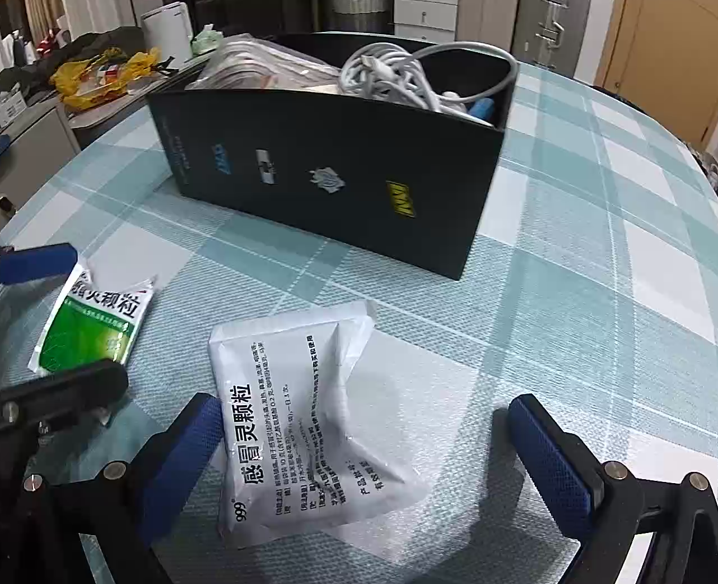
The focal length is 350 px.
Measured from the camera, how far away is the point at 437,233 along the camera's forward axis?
0.134m

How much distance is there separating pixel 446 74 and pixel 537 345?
16.5 centimetres

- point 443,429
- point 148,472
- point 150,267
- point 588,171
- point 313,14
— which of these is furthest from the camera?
point 313,14

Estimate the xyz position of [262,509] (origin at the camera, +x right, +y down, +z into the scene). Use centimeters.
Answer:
(-3.1, 6.9, 9.1)

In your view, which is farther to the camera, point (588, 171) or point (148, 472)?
point (588, 171)

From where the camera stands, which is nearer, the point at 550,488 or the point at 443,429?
the point at 550,488

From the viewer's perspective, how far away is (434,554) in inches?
3.31

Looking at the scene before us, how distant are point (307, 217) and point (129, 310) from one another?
0.094m

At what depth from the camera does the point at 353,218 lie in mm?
148

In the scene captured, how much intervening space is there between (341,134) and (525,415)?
0.116 metres

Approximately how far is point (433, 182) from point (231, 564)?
149 mm

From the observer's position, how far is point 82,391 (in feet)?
0.274

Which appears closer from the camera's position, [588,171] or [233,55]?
[233,55]

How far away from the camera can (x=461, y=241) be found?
5.16 inches

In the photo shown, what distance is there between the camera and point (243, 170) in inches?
6.00

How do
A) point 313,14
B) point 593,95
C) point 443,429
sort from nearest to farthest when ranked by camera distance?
point 443,429 → point 593,95 → point 313,14

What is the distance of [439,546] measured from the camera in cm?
8.6

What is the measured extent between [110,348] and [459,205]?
153 millimetres

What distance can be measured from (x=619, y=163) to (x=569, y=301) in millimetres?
204

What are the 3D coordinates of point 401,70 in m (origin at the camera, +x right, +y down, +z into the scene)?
(0.019, -0.099, 0.130)

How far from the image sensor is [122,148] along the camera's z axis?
0.252 meters

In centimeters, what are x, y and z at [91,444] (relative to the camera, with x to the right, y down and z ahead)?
(-11.4, 6.3, 10.1)

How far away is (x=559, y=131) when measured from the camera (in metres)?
0.253
